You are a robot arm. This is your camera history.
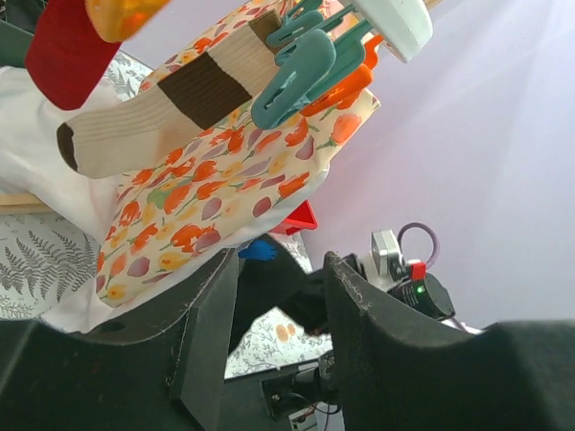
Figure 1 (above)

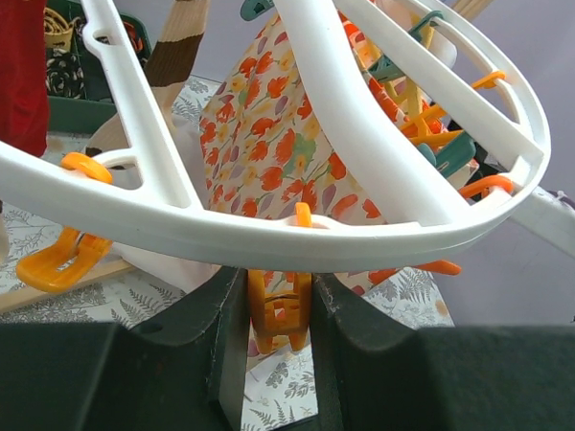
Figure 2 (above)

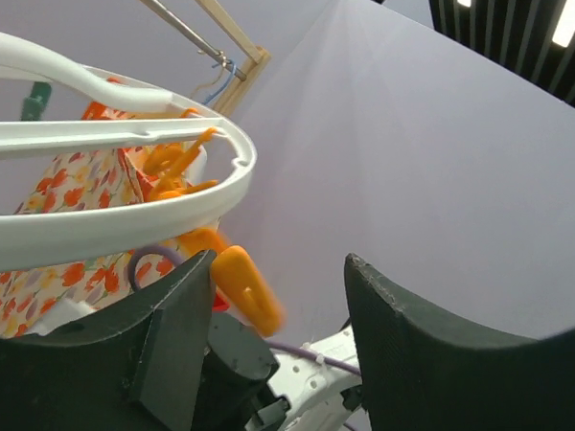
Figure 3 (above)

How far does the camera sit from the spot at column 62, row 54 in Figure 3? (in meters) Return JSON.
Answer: {"result_m": 0.706}
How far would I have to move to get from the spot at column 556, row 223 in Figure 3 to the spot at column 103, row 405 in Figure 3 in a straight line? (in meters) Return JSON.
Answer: {"result_m": 0.923}
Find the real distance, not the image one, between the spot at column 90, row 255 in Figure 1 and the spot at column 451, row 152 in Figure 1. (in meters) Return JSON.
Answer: {"result_m": 0.828}
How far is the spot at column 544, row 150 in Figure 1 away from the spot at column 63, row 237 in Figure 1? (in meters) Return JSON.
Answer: {"result_m": 0.937}
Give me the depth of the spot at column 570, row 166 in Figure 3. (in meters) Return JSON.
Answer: {"result_m": 0.775}
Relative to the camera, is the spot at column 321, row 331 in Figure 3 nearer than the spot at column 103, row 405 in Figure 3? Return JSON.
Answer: {"result": false}
